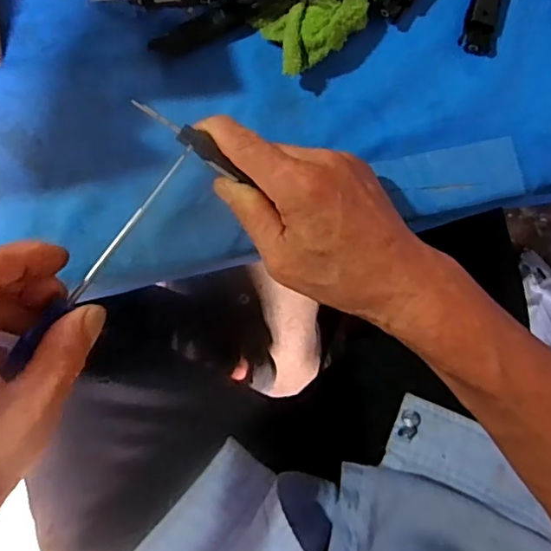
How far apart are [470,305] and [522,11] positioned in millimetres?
226

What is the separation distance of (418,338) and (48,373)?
183 mm

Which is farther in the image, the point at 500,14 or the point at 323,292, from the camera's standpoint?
the point at 500,14

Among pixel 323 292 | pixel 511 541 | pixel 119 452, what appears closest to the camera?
pixel 323 292

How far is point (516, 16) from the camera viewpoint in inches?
13.52

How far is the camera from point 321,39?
1.050ft

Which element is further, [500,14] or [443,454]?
[443,454]

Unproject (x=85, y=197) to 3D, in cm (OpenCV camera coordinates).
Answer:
(-13.0, -5.8, 35.3)

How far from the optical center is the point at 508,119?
34.6 centimetres

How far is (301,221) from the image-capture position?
0.281m

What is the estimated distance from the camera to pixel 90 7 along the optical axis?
35.0 cm

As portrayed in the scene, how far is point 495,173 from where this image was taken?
349mm

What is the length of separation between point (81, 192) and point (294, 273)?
0.164 m

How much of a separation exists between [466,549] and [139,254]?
1.008 ft

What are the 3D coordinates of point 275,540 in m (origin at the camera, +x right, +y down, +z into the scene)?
(0.001, 0.154, 0.378)

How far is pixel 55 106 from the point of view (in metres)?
0.352

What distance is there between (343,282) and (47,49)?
0.891ft

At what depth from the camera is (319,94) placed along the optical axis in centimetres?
35.0

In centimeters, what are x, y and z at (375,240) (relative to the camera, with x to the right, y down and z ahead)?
(5.5, -2.3, 28.5)

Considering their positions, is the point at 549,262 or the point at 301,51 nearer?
the point at 301,51

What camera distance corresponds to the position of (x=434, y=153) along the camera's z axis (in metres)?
0.347

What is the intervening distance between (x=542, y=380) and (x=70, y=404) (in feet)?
1.210

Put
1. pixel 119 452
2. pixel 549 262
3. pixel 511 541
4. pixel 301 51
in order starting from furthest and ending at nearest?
1. pixel 549 262
2. pixel 119 452
3. pixel 511 541
4. pixel 301 51
